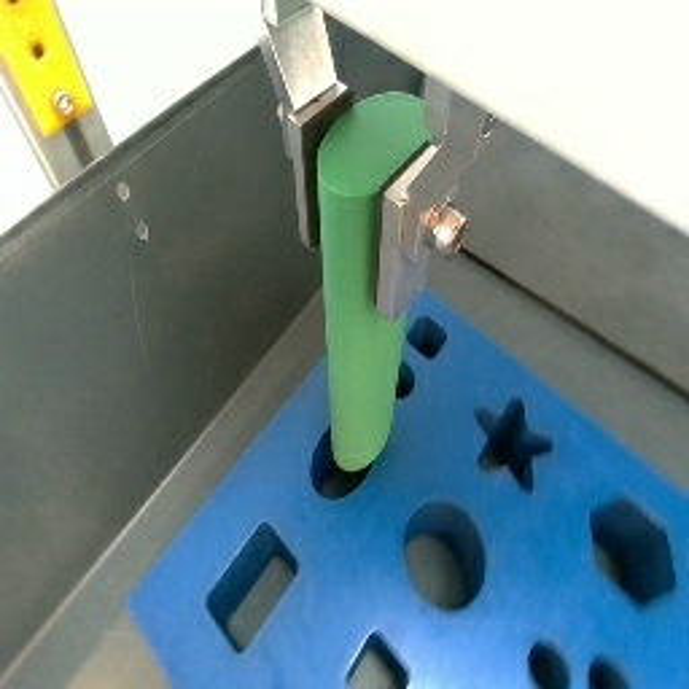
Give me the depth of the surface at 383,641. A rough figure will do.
approximately 0.20 m

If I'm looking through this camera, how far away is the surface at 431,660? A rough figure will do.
approximately 0.20 m

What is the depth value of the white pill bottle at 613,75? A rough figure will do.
no white pill bottle visible

